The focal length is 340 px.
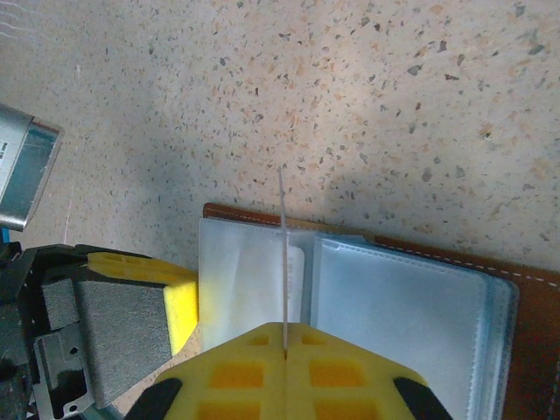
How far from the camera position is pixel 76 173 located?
0.314 metres

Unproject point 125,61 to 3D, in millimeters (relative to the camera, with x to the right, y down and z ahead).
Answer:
(-107, -105, 234)

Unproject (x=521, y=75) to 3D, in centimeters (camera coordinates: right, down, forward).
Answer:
(6.5, -3.7, 9.2)

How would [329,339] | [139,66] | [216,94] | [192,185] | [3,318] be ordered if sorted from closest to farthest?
1. [329,339]
2. [3,318]
3. [216,94]
4. [192,185]
5. [139,66]

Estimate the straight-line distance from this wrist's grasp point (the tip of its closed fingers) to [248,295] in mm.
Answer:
62

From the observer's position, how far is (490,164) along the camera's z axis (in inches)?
3.89

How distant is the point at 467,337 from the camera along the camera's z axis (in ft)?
0.308

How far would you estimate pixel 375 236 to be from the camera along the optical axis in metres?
0.124

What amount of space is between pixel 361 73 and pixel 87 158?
261 millimetres

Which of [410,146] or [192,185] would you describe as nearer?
[410,146]

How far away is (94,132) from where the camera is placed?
279mm

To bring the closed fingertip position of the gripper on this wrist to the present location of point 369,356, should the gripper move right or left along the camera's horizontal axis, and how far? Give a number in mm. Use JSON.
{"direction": "right", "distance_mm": 17}

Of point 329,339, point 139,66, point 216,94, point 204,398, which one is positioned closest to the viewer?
point 204,398

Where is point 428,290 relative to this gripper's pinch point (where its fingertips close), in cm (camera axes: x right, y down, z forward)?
(4.2, -1.2, 0.7)

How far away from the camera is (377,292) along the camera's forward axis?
11.1 centimetres

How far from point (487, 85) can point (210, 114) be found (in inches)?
5.01

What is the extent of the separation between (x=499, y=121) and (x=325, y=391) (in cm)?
8.7

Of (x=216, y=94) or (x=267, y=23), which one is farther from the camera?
(x=216, y=94)

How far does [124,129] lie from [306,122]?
0.534ft

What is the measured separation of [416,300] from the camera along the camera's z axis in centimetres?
10.3

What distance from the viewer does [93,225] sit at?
299mm

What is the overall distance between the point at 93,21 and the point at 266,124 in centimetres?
20.7

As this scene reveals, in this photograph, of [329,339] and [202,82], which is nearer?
[329,339]

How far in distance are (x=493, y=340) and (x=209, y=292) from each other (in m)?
0.123

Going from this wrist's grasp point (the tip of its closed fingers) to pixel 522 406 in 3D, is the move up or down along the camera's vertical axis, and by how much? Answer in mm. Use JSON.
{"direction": "down", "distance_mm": 20}

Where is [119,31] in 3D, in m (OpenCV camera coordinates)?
(-0.113, -0.127, 0.237)

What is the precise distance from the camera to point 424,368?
0.339 feet
